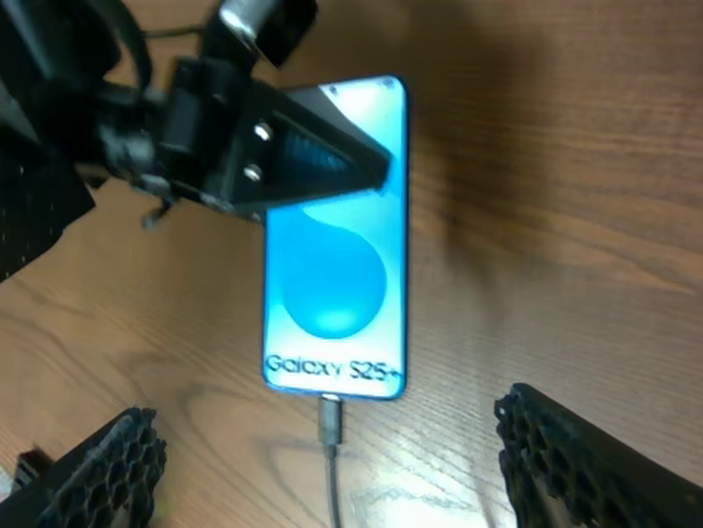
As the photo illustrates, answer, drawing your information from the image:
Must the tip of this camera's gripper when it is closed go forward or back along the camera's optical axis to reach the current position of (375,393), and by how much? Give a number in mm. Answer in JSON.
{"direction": "forward", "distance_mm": 129}

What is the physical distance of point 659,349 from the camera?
0.979 feet

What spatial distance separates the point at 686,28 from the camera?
30.3 cm

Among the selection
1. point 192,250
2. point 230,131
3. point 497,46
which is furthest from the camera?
point 192,250

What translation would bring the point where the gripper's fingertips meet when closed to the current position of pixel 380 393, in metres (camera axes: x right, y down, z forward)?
(0.021, 0.026, 0.128)

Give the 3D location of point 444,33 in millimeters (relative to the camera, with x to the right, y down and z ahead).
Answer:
(71, -178, 371)

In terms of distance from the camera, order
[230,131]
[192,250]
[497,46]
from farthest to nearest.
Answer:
[192,250] > [497,46] > [230,131]

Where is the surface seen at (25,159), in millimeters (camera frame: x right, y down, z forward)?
(-166, -53, 228)

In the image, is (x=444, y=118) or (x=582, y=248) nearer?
(x=582, y=248)

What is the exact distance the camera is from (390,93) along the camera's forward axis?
236 mm

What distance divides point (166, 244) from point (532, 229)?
0.359m

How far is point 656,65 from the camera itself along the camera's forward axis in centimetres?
30.8

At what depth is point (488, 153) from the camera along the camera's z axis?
0.350 meters

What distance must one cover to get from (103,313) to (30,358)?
0.170 metres

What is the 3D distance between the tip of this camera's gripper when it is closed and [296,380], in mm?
145

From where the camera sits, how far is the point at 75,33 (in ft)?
0.732

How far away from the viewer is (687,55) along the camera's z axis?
30.2 centimetres

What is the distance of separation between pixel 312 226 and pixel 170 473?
371mm

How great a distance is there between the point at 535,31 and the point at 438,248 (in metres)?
0.165

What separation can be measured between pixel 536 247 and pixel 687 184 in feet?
0.294

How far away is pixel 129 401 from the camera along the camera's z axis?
20.01 inches

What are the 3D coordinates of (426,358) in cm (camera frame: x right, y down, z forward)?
(5.6, 7.1, 36.2)

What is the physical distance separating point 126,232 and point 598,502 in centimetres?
54.6

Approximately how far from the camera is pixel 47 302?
59.3 centimetres

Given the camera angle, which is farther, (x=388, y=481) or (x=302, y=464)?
(x=302, y=464)

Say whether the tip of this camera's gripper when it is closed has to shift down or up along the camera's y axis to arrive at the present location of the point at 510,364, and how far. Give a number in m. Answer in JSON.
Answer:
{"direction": "down", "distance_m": 0.034}

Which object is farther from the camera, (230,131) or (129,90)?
(129,90)
